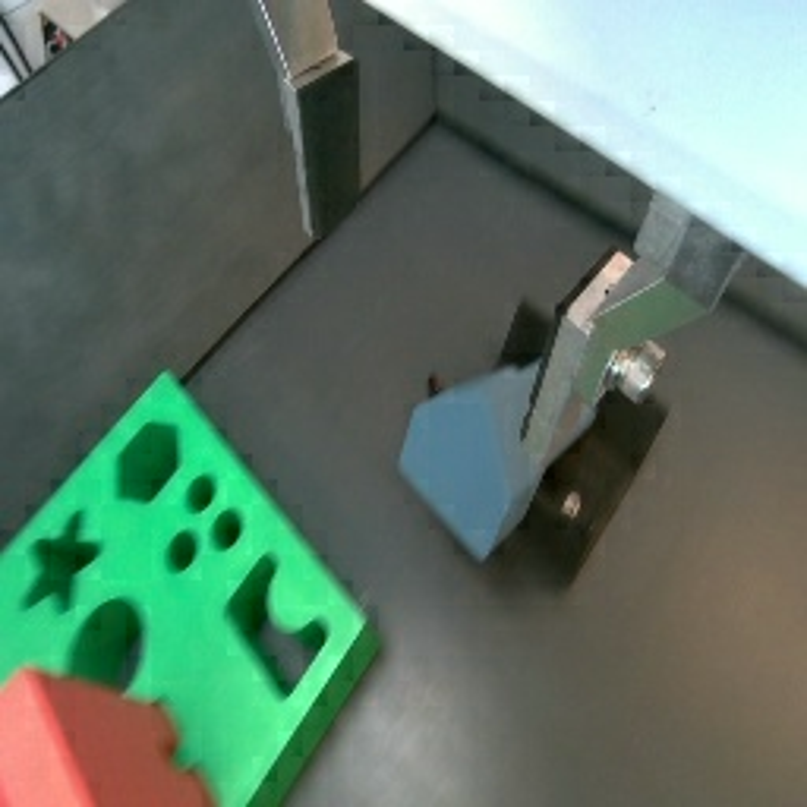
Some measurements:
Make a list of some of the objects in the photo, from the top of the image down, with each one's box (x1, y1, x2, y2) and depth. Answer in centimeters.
- green shape sorter board: [0, 375, 378, 807], 32.4 cm
- red block: [0, 671, 211, 807], 19.3 cm

